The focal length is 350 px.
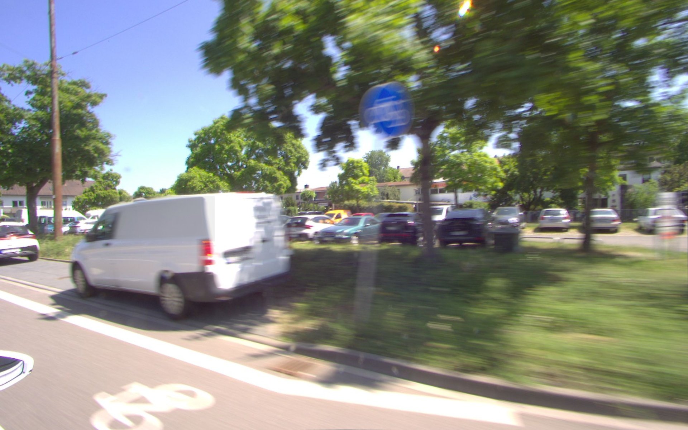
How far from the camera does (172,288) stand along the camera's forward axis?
5360 millimetres

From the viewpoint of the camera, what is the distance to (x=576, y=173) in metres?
12.1

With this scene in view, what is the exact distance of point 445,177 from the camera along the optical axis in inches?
1136

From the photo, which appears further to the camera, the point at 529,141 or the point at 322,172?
the point at 529,141

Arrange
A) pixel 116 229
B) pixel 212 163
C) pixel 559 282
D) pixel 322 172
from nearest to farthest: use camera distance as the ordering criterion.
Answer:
pixel 559 282 < pixel 116 229 < pixel 322 172 < pixel 212 163

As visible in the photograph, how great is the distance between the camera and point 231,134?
7.66m

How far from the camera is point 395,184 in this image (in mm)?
75755

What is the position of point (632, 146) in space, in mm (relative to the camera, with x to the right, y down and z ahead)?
(8176, -2053, 9973)

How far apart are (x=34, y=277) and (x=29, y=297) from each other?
2930 millimetres

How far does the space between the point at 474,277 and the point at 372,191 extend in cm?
3096

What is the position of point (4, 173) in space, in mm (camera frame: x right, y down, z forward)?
(-15417, -2090, 15948)

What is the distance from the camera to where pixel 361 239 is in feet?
52.3

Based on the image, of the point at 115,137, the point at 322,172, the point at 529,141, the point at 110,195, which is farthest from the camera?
the point at 110,195

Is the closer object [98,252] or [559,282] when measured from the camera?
[559,282]

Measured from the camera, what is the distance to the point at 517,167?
137 ft

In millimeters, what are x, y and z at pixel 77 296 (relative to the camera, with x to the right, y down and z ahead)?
(-5566, 1499, 7351)

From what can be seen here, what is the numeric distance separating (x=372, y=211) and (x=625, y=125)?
1197 inches

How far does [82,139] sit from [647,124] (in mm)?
21498

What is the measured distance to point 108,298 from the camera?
697cm

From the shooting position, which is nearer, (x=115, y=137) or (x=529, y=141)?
(x=529, y=141)

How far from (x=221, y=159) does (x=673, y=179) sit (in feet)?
179

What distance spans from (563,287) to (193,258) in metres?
5.13

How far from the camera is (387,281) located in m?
5.89
